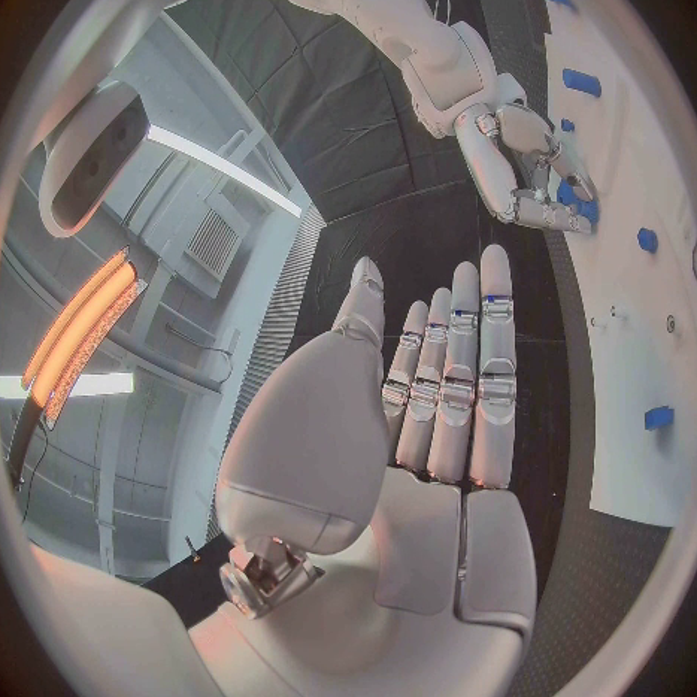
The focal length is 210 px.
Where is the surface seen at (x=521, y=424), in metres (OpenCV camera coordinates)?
(0.558, 0.198, 0.487)

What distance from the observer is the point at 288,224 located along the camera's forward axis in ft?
6.179

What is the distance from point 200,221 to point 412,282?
6.768ft

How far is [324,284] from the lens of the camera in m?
1.236

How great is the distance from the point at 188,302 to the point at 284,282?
48.60 inches

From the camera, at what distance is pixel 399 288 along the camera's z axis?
912 mm

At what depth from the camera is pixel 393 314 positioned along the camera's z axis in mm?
887

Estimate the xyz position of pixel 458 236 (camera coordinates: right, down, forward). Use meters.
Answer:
(0.522, -0.427, 0.813)

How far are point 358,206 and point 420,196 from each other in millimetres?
438

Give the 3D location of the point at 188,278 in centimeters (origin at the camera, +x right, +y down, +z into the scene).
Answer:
(-163.2, -57.0, 163.5)

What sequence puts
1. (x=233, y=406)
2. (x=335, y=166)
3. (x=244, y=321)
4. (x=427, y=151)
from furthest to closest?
(x=244, y=321)
(x=233, y=406)
(x=335, y=166)
(x=427, y=151)

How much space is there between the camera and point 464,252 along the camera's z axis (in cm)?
77.4

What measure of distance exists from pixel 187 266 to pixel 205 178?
0.735m

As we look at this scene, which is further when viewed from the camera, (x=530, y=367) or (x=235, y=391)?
(x=235, y=391)

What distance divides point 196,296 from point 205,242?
0.486m

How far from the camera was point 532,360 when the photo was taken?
0.527 meters

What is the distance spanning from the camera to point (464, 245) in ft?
2.568

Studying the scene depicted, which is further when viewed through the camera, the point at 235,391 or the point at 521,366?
the point at 235,391

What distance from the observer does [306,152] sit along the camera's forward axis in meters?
1.054

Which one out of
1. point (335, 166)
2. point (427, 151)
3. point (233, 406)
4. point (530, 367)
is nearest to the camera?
point (530, 367)

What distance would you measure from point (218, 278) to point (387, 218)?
1836mm

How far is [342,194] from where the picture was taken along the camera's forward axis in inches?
48.77
